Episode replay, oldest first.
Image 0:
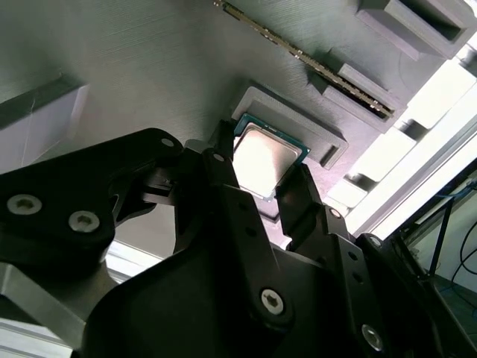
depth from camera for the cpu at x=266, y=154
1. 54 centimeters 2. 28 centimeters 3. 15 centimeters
3.
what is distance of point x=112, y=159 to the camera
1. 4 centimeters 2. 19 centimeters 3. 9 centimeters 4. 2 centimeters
3.
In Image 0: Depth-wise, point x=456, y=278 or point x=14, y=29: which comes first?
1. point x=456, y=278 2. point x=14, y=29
2.
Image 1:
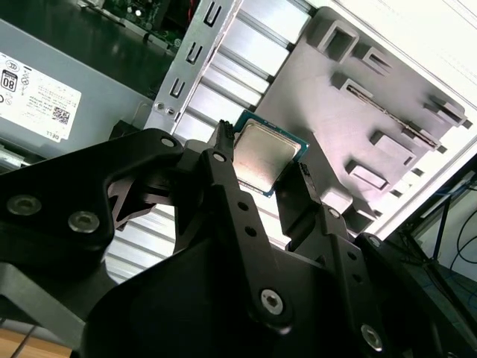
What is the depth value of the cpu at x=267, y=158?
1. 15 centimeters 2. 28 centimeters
1.
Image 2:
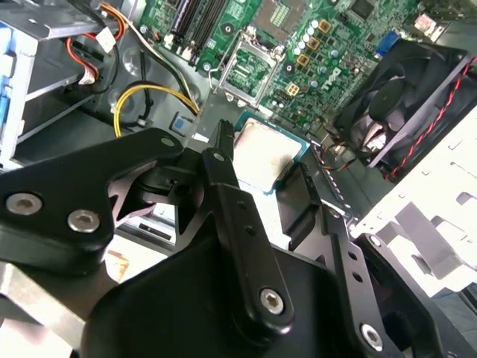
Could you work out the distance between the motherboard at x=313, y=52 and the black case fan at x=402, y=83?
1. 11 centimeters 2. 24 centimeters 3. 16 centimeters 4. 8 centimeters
1.
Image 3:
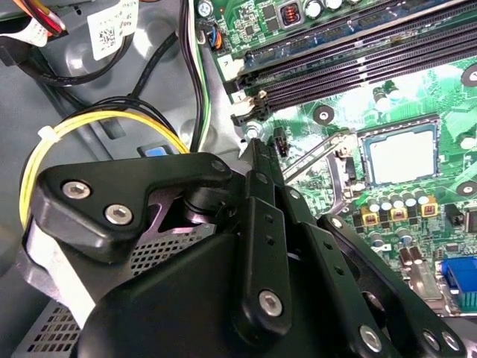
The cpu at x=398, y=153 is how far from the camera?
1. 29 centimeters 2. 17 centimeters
2.
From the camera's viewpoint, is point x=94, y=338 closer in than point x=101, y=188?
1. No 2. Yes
2.
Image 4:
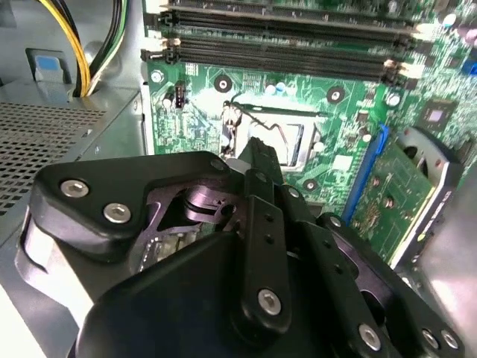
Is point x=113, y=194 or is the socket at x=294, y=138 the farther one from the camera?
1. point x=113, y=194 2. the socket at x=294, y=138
2.
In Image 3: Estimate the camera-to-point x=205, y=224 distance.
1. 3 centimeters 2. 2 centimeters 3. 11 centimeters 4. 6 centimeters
3.
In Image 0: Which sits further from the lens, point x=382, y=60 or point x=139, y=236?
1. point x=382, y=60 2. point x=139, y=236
2.
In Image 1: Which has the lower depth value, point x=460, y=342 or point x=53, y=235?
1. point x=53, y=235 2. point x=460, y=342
1.
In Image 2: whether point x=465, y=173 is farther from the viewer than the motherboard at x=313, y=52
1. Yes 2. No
1.
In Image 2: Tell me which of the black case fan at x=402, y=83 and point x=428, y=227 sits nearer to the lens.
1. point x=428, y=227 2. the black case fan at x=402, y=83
2.
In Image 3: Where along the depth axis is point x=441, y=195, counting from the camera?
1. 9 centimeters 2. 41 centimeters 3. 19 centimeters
3.
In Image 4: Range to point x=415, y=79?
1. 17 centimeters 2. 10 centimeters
1.
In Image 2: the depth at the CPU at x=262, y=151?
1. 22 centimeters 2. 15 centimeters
2.
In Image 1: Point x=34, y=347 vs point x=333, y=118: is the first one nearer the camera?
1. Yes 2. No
2.
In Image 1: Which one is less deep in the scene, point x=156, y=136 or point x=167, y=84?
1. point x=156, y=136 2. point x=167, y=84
1.
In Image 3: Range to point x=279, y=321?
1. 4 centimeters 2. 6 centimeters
2.
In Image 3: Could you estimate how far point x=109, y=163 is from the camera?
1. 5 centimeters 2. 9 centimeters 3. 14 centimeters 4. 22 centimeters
2.
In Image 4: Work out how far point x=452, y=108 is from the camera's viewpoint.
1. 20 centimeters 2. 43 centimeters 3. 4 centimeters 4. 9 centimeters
1.
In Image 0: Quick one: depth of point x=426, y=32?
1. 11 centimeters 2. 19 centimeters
1.
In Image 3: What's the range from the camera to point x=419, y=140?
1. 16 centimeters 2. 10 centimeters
1.
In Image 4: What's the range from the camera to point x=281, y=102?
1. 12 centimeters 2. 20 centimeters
2.
